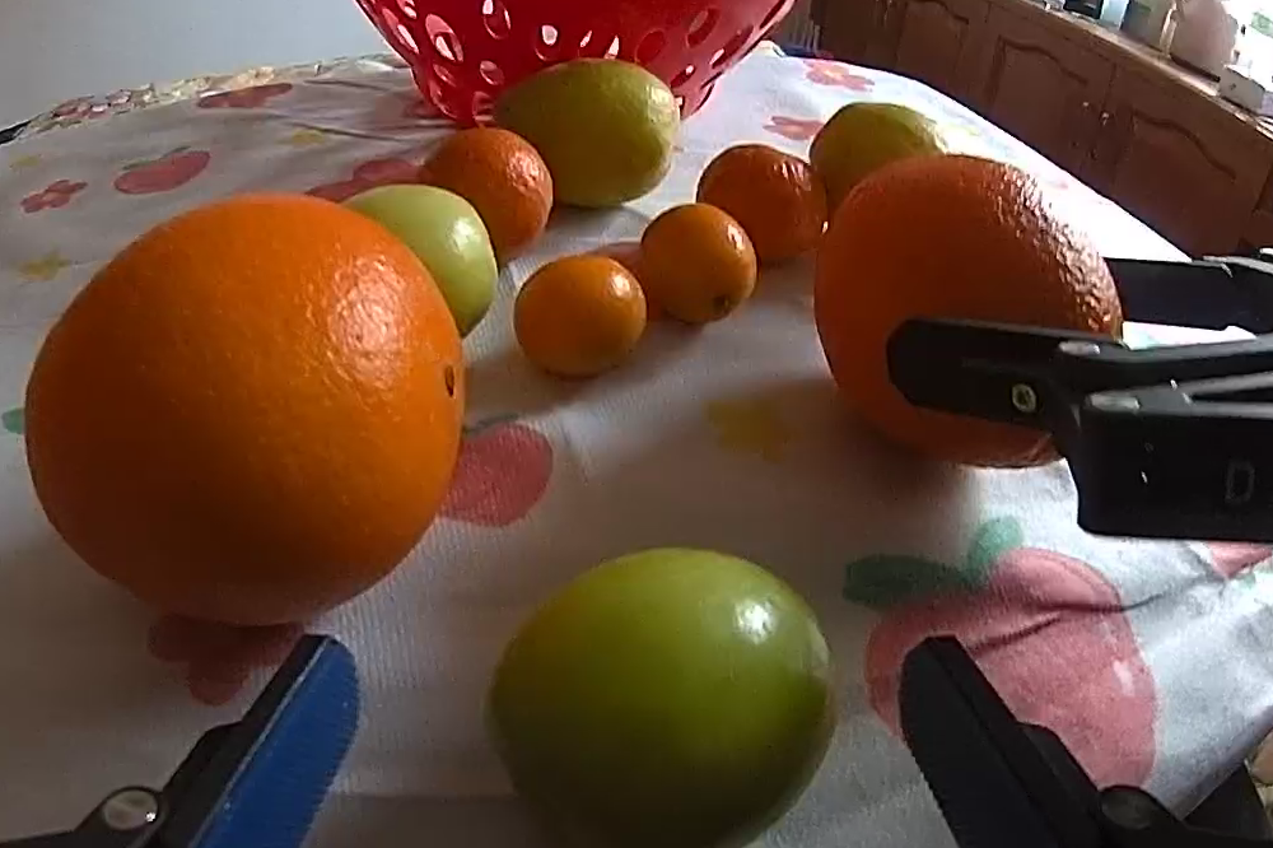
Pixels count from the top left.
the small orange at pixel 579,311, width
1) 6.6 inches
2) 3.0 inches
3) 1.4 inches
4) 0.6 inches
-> 3
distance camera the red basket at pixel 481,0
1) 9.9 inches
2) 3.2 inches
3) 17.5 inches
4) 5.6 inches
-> 1
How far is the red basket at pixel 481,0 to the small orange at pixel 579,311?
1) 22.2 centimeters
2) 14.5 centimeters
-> 2
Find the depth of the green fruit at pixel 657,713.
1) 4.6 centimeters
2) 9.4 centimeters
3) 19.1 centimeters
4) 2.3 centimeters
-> 2
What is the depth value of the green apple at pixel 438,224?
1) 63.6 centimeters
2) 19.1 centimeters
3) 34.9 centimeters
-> 2
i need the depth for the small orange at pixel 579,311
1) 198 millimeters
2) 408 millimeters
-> 1
